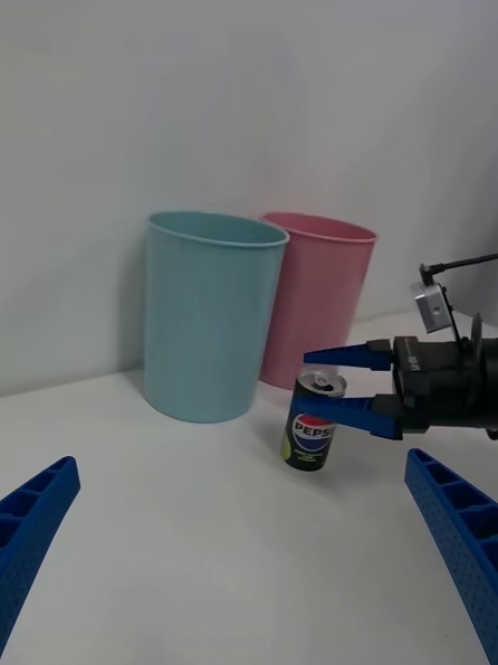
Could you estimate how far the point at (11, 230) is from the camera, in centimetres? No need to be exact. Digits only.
43
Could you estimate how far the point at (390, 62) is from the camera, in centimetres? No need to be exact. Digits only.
68
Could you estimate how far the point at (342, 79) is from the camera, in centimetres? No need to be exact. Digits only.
63
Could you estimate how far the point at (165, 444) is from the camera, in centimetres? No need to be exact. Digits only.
45
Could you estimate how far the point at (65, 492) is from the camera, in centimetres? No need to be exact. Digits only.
13
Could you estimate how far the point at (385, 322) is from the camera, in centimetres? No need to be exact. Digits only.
92
